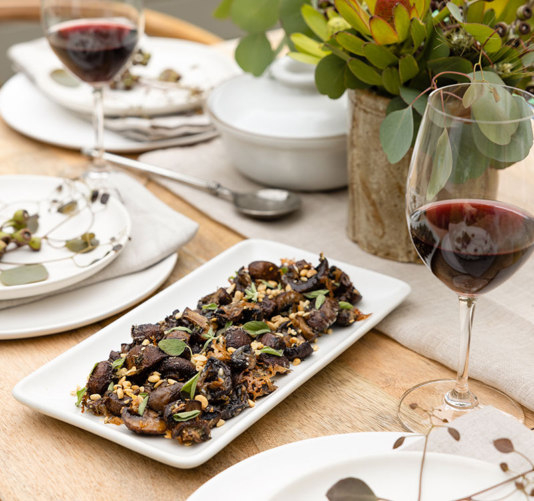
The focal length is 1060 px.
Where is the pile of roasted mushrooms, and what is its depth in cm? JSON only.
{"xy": [220, 349], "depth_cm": 73.8}
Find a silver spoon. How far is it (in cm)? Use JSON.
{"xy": [239, 200], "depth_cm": 100.6}
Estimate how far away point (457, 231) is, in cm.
68.0
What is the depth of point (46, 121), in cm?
118.3
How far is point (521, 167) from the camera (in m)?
0.682
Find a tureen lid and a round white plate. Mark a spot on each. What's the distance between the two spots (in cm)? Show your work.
Tureen lid: at (279, 104), depth ≈ 100.4 cm
Round white plate: at (140, 97), depth ≈ 115.6 cm
Difference across the image ≈ 15.2 cm
Depth difference = 115.6 - 100.4 = 15.2 cm
Distance = √(difference across the image² + depth difference²) = √(15.2² + 15.2²) = 21.5 cm
